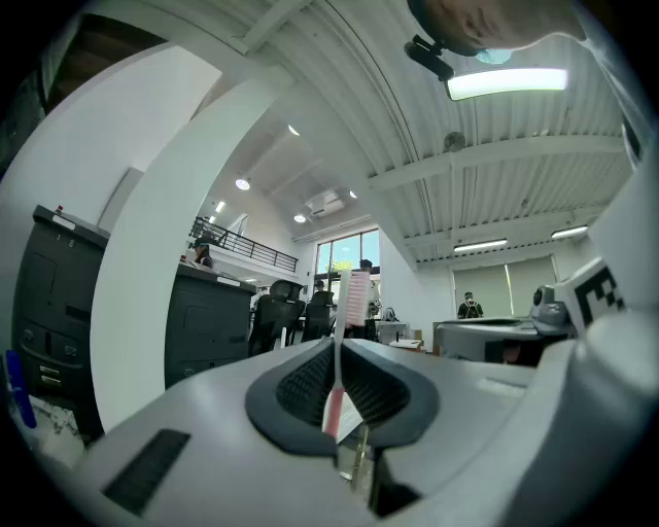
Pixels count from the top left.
Range to the point at (x=412, y=212)? The camera is separated from the point at (x=412, y=212) by 8ft.
Checking: how far is the point at (x=267, y=249) from my camera right now? The point at (x=267, y=249) lies at roughly 21ft from the camera.
As seen in the photo, which lies farther from the camera: the point at (x=218, y=283) or the point at (x=399, y=136)? Out of the point at (x=218, y=283) and the point at (x=399, y=136), the one further from the camera is the point at (x=399, y=136).
How far into the scene is the point at (x=248, y=136), counting from the camera? The point at (x=248, y=136) lies at roughly 12ft from the camera.
